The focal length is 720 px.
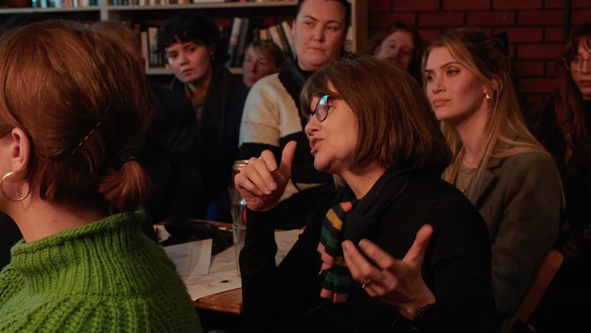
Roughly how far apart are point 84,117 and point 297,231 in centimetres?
157

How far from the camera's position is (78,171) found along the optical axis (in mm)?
1110

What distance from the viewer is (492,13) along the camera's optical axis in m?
4.52

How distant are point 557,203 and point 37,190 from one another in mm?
1520

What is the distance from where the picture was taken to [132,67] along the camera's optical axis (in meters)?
1.14

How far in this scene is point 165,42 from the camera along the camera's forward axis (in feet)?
12.0

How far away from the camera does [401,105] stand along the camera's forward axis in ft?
5.54

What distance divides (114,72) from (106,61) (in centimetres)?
2

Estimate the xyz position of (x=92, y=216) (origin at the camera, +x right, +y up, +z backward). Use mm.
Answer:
(-329, -81, -1157)

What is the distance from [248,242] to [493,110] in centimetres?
95

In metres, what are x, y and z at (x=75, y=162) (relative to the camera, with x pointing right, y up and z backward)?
(-0.34, 0.01, -1.10)

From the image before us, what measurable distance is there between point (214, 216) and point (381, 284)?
2328 millimetres

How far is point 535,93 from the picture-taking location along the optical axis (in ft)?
14.9

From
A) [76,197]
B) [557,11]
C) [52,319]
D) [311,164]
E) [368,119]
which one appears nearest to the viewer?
[52,319]

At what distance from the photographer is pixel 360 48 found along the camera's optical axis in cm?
444

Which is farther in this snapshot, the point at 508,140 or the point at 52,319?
the point at 508,140

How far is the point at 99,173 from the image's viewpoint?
3.71 feet

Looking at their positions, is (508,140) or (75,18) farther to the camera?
(75,18)

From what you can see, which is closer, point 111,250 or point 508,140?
point 111,250

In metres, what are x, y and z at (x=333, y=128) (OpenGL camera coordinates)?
(0.09, 0.09, -1.72)

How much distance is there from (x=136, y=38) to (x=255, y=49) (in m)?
1.48

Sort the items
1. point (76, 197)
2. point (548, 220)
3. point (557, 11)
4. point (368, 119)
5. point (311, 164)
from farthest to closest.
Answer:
point (557, 11) → point (311, 164) → point (548, 220) → point (368, 119) → point (76, 197)

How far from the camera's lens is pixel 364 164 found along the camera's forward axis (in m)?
1.71
